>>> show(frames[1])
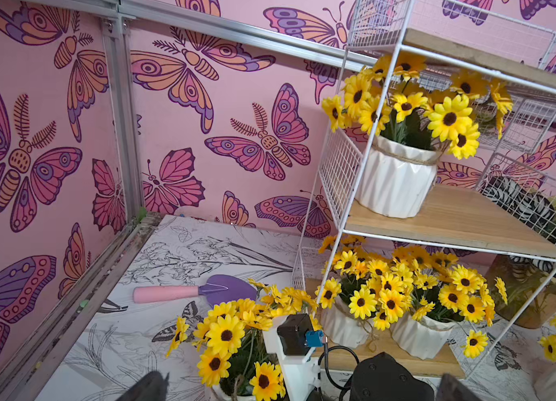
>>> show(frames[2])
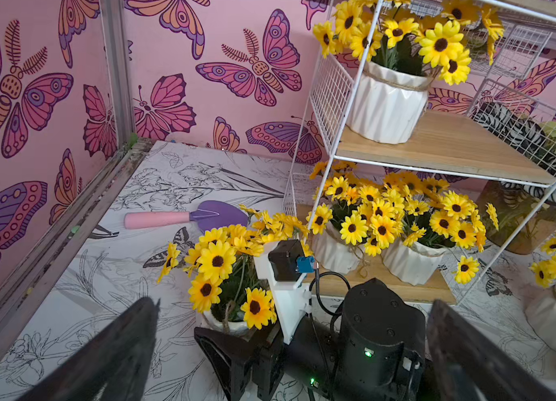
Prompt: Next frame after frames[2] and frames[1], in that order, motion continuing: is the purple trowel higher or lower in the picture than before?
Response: Lower

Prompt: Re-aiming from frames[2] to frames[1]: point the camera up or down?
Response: Up

